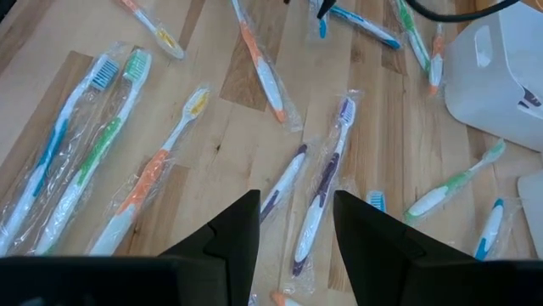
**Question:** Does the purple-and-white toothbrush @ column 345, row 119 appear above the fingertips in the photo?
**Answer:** Yes.

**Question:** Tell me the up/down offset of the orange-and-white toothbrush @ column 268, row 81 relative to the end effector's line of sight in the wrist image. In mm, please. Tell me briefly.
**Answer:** Target offset 27 millimeters up.

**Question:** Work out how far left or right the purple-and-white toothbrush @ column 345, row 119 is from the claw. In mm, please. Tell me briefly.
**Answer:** Approximately 67 millimeters to the right.

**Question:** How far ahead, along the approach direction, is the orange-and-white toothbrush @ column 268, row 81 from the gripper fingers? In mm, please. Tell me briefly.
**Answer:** 188 millimeters along the approach axis.

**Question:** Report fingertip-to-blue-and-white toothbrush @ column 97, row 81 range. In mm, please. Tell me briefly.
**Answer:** approx 209 millimeters

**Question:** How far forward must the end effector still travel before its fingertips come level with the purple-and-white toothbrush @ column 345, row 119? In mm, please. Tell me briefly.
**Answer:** Around 186 millimeters forward.

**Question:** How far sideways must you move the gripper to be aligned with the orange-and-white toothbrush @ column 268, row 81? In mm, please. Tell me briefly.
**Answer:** Close to 14 millimeters to the left.

